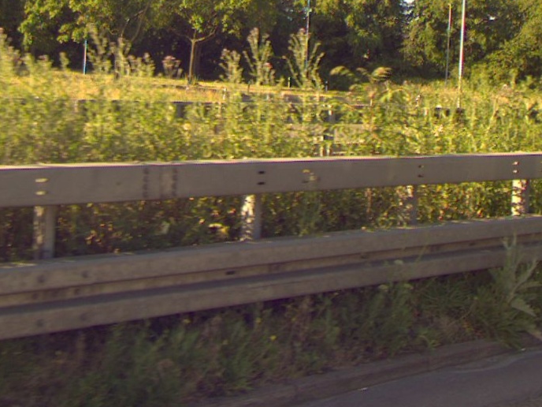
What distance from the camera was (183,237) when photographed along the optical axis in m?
4.58

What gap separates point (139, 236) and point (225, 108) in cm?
157

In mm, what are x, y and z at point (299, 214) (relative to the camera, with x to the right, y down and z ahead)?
(159, 54, 4684)

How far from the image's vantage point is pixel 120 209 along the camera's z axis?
415cm

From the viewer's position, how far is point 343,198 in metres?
5.83

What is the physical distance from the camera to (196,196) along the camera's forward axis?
15.7 ft

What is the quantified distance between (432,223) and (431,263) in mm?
239

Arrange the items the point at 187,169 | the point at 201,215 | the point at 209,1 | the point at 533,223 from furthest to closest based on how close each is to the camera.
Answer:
the point at 209,1 > the point at 533,223 > the point at 201,215 > the point at 187,169

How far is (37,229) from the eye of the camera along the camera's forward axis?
3831 millimetres

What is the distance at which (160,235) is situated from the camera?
437cm

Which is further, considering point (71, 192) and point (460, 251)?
point (460, 251)

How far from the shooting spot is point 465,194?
615 cm

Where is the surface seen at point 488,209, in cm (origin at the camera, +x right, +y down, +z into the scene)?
(175, 3, 666)

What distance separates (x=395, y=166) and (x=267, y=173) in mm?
1056

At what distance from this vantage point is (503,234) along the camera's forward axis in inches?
213

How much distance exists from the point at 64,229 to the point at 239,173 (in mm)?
1021

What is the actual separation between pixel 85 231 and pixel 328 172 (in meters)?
1.51

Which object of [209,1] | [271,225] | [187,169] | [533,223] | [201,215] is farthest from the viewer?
[209,1]

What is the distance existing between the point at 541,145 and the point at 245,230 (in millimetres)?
2927

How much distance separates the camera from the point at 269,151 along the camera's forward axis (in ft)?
15.8

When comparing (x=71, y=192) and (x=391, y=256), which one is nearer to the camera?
(x=71, y=192)

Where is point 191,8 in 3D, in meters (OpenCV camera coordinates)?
(-7.89, -18.35, 74.45)

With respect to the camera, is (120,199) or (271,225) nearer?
(120,199)
